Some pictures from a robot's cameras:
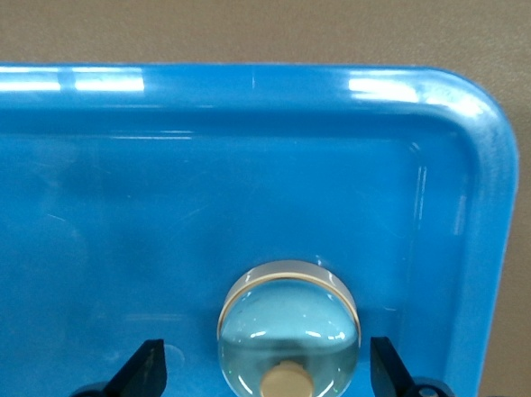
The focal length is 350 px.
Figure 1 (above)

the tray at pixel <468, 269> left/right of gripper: right
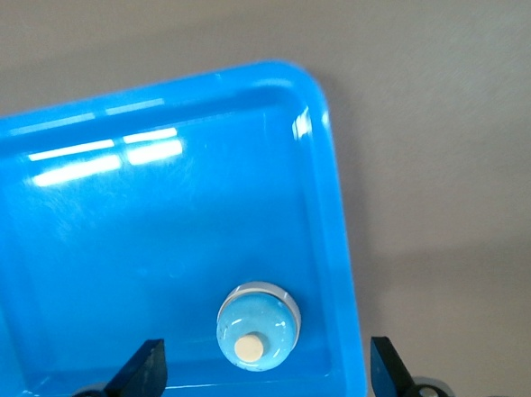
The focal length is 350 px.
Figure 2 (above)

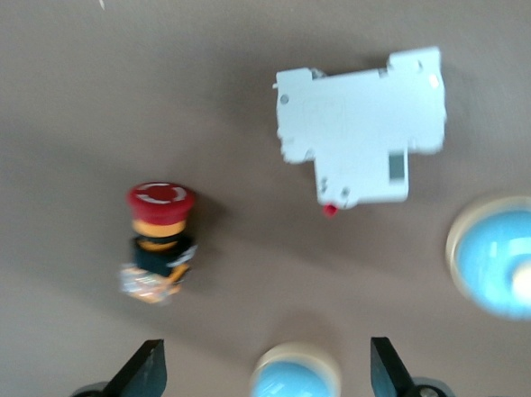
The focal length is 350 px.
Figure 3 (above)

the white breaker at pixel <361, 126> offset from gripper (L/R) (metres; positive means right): 0.04
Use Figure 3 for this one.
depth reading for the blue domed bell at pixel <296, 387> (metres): 0.24
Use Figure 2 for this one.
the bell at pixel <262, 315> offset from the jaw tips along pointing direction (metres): 0.08
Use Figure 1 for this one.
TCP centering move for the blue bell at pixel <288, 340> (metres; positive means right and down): 0.01, -0.02
